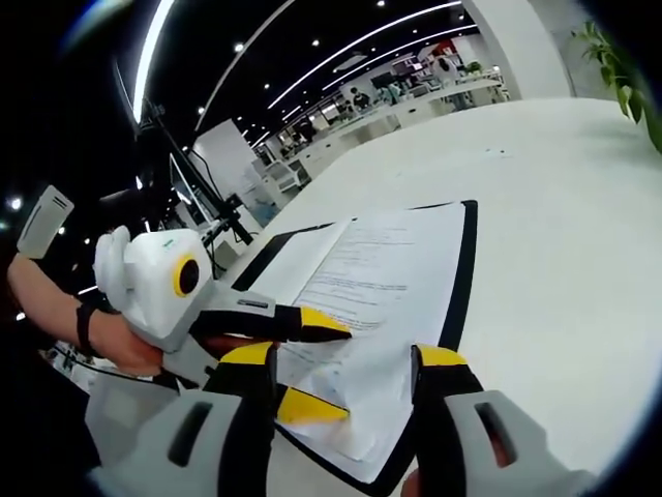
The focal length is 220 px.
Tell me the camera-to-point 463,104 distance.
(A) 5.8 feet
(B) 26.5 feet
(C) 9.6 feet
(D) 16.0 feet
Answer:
(C)
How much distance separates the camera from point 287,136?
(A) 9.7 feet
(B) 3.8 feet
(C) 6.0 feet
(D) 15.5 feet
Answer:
(D)
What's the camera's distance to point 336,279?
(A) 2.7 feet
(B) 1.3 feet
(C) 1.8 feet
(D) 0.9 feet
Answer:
(D)
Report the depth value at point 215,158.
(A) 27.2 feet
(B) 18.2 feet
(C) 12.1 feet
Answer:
(C)
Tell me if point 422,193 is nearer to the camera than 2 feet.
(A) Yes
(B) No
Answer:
(A)
